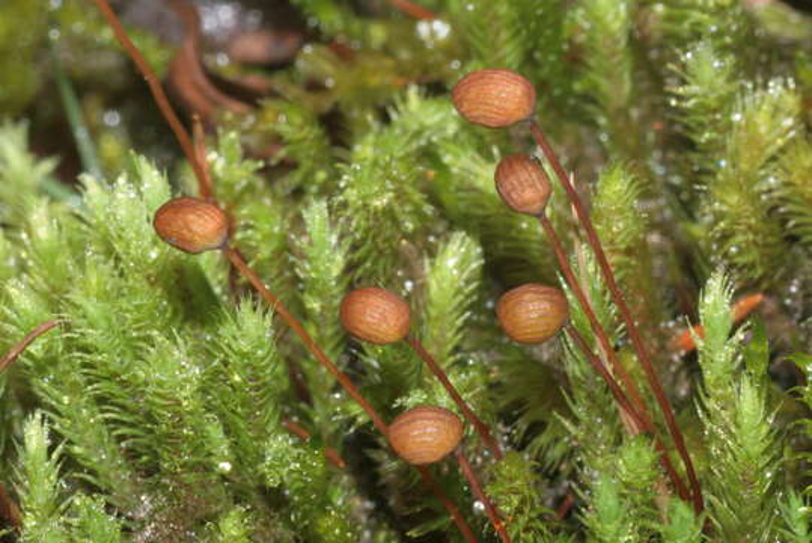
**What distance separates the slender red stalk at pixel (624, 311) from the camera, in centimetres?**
Estimated at 4.4 centimetres.

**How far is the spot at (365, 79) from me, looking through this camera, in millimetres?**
Approximately 60 millimetres.

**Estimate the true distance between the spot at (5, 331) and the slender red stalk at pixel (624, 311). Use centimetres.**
Somewhere around 2.1 centimetres.

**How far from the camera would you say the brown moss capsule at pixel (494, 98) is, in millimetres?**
Looks like 43 millimetres.

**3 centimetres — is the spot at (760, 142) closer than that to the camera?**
nope

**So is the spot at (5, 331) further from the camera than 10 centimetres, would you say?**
nope

